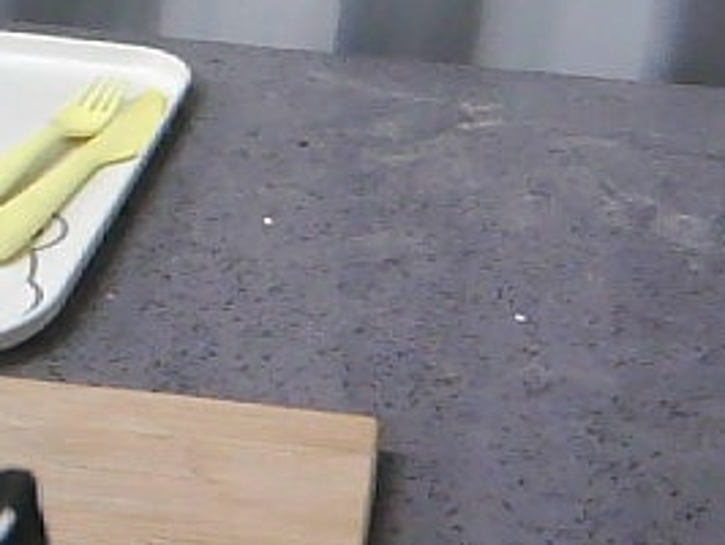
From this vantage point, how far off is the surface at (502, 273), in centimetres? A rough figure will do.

54 cm

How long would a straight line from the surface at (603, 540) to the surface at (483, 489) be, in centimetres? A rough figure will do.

4 cm

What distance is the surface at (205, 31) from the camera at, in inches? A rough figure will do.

31 in

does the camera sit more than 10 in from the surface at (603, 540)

yes

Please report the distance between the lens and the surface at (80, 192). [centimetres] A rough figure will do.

56 cm

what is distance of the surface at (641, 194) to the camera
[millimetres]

604 mm

